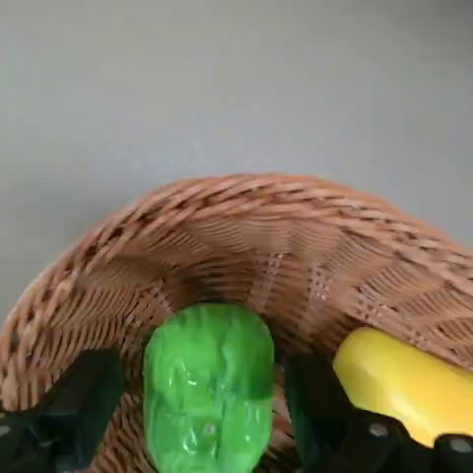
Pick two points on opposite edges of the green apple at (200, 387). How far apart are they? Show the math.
Physical span ≈ 5.6 cm
Opposite edges: (143, 387), (272, 387)
Apparent span = 272 − 143 = 129 px
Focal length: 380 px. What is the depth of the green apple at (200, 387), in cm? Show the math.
Distance from the camera = focal length × physical span / apparent span = 380 × 5.6 / 129 = 16.5 cm
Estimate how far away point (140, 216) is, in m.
0.16
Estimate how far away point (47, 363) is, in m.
0.18
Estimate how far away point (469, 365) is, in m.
0.21
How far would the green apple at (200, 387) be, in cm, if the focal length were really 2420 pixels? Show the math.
Distance from the camera = focal length × physical span / apparent span = 2420 × 5.6 / 129 = 105.1 cm
